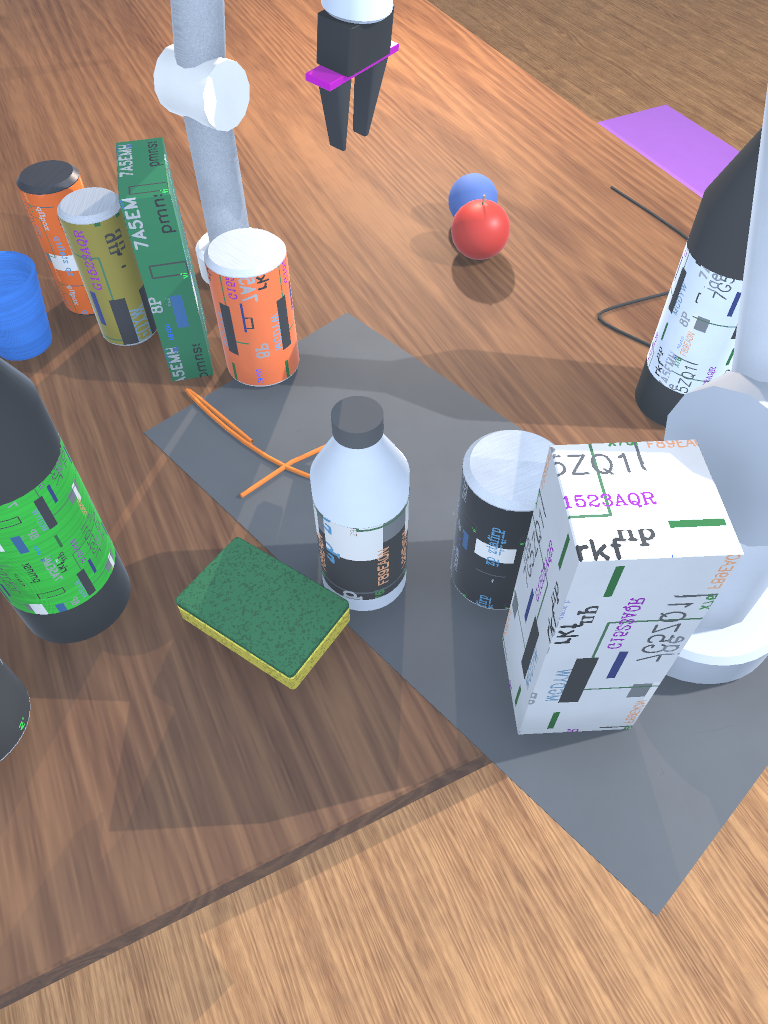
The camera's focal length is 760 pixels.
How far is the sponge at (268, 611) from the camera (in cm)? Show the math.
True span ≈ 10.4 cm
Endpoints: (204, 569), (326, 649)
Span in pixels = √((326 − 204)² + (649 − 569)²) = 146 px
Distance = focal length × true span ÷ span in pixels = 760 × 10.4 ÷ 146 = 54.1 cm
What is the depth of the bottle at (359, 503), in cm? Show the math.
True span ≈ 5.9 cm
Endpoints: (313, 503), (408, 503)
Span in pixels = 408 − 313 = 95 px
Distance = focal length × true span ÷ span in pixels = 760 × 5.9 ÷ 95 = 47.2 cm
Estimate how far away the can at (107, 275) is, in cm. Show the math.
True span ≈ 13.9 cm
Endpoints: (83, 188), (128, 345)
Span in pixels = √((128 − 83)² + (345 − 188)²) = 163 px
Distance = focal length × true span ÷ span in pixels = 760 × 13.9 ÷ 163 = 64.8 cm
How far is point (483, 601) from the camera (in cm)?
53.1
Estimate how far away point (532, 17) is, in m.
3.043
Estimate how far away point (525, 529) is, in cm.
46.1
